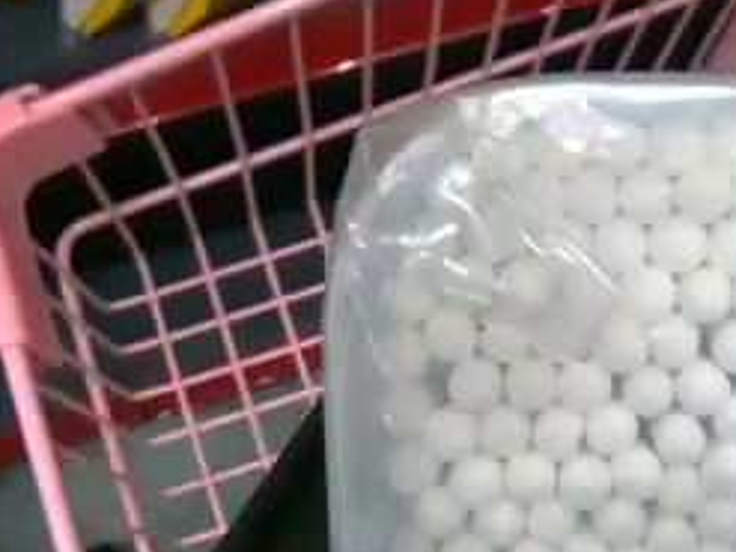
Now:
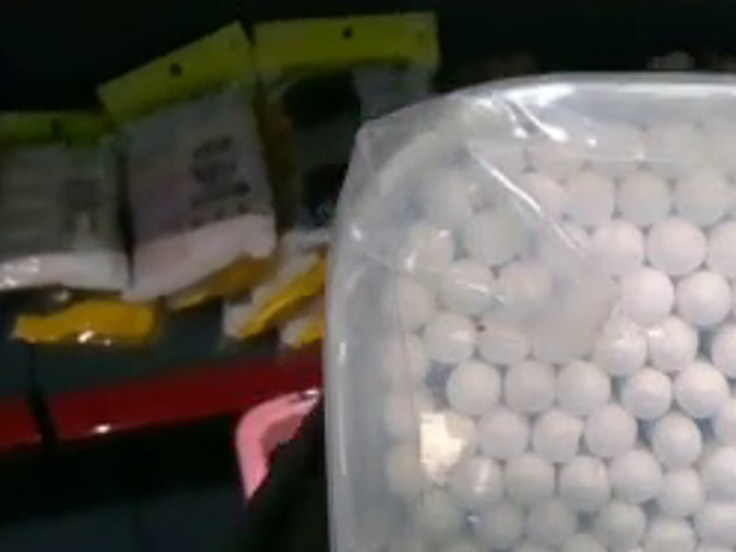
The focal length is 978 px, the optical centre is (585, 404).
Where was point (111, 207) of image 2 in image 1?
out of view
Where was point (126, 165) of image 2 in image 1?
out of view
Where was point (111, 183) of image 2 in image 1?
out of view
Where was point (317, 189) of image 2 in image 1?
out of view
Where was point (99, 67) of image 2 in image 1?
out of view
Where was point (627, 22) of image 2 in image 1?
out of view
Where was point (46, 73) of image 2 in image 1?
out of view
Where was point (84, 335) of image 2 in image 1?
out of view
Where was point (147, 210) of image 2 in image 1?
out of view
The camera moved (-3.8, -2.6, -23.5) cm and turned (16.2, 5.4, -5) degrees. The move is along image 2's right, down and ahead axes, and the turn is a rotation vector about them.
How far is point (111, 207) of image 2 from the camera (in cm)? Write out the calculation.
In image 1: out of view, so can't triangulate
Depth ~ 79.8 cm
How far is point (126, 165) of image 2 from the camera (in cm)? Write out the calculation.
In image 1: out of view, so can't triangulate
Depth ~ 82.2 cm
